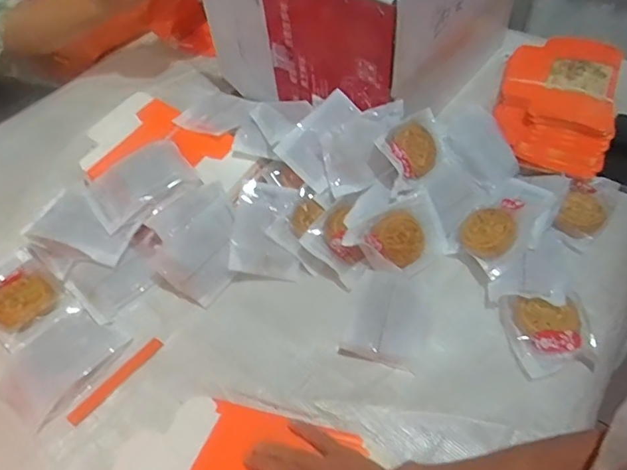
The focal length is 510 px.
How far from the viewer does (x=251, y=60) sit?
79.5 cm

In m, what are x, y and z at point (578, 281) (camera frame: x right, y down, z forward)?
(0.329, 0.057, 0.617)

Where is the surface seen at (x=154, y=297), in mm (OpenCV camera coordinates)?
(-197, 78, 642)

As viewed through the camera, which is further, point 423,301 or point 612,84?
point 612,84

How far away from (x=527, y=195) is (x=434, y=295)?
182 mm

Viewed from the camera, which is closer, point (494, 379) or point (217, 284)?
point (494, 379)

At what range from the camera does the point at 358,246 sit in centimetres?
63.1

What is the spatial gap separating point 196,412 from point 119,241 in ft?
0.79

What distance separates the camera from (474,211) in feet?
2.20

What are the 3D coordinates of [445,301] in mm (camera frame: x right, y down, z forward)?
(163, 82, 621)

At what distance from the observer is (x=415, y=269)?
0.63 m

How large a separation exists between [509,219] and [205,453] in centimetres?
44.3

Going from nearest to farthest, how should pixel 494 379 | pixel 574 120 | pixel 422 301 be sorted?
pixel 494 379 → pixel 422 301 → pixel 574 120

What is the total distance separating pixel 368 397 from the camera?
0.55 m

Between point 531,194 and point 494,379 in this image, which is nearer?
point 494,379

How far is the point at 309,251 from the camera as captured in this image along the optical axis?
0.63 m

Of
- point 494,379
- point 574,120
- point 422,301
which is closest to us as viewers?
point 494,379

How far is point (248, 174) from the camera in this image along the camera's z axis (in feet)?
2.35

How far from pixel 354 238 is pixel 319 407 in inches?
8.12

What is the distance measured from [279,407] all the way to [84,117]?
600 millimetres

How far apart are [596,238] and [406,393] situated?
0.33 m

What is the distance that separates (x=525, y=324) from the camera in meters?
0.57

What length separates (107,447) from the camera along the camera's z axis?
1.762ft
